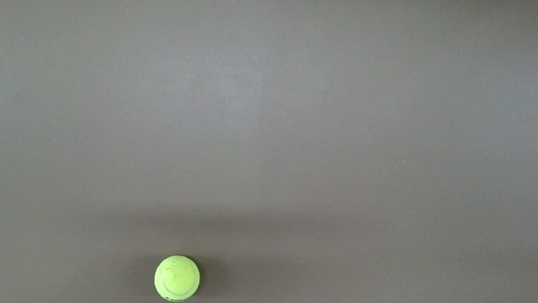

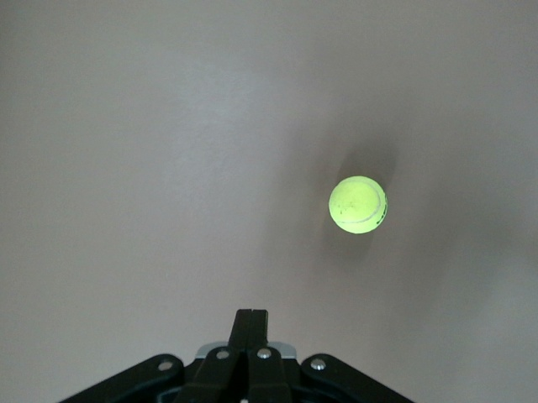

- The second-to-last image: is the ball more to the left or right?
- left
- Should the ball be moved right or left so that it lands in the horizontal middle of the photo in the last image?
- left
